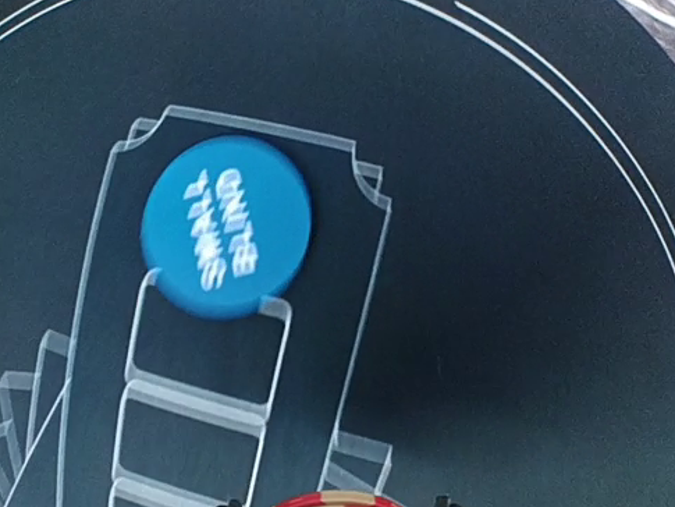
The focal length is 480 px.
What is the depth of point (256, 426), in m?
0.135
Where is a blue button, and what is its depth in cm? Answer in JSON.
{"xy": [226, 230], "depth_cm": 13.0}
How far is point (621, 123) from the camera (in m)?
0.132
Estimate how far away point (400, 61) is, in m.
0.132
